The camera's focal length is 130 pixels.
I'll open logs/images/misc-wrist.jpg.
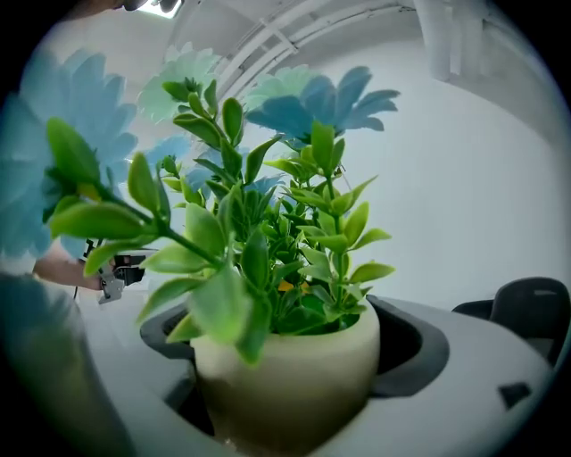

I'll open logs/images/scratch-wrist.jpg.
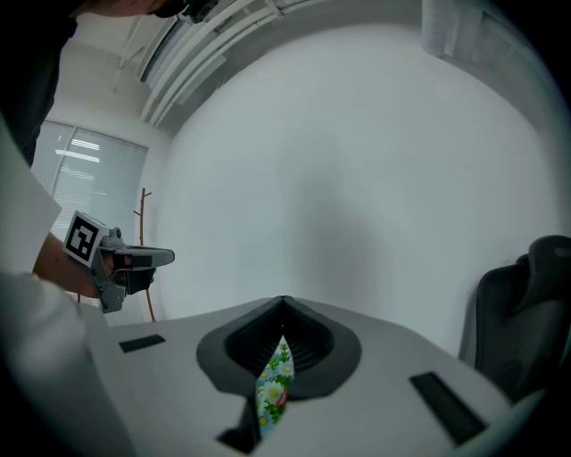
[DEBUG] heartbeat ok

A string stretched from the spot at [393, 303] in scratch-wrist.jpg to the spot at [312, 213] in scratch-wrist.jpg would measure 32.0 cm.
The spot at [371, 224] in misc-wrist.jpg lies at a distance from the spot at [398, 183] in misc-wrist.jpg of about 17.4 cm.
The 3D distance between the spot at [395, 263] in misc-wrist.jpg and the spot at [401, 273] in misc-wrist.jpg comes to 3.7 cm.
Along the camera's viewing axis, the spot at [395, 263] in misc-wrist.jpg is 36.0 cm out.
